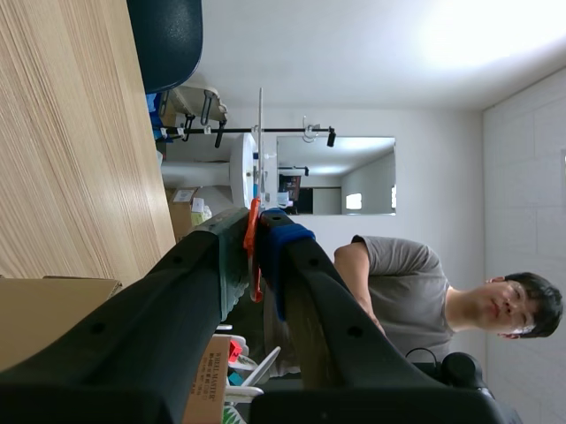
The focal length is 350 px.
Looking through the camera, the point at column 286, row 66 is about 1.87 meters away.
As far as I can tell, the point at column 202, row 77 is 1.98 meters from the camera.
The estimated depth of the point at column 136, row 241 from the camera is 0.44 meters.
In the comparison between the point at column 474, row 141 and the point at column 216, row 108, the closer to the camera is the point at column 216, row 108.
Looking through the camera, the point at column 220, row 198 is about 2.40 meters away.
